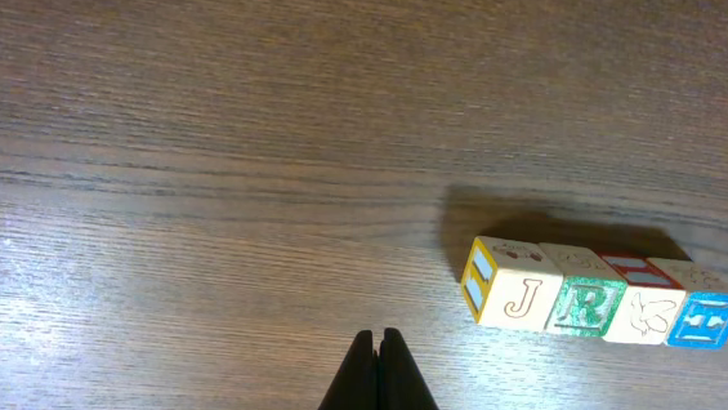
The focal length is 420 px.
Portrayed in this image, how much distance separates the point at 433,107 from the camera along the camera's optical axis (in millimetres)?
172

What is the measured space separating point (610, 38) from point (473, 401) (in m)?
0.20

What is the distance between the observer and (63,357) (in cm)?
21.1

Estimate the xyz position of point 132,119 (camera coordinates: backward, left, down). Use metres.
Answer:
(-0.169, 0.092, -0.034)

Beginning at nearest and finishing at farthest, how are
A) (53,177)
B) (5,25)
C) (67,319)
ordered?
(5,25)
(53,177)
(67,319)

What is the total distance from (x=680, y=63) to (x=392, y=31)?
0.12m

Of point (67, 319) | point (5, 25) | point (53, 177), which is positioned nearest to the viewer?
point (5, 25)

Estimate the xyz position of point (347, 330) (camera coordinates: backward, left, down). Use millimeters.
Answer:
(-213, 8, 64)

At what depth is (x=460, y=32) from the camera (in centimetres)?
16.2

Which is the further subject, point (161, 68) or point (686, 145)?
point (686, 145)

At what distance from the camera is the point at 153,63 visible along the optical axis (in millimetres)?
162

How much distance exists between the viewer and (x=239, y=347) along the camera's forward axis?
0.21 metres

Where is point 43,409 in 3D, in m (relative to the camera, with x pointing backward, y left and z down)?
(-0.223, 0.166, 0.106)

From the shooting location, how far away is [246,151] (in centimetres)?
17.6

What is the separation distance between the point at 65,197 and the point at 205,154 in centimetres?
6.3

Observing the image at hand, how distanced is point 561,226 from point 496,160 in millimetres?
49

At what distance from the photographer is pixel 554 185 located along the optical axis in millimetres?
187

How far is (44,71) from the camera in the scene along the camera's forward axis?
0.528 ft

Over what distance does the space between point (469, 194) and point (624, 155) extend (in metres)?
0.07

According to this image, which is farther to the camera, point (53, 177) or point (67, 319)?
point (67, 319)

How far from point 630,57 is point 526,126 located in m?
0.05

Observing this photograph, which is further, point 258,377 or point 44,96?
point 258,377

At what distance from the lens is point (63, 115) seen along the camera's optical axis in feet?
0.55
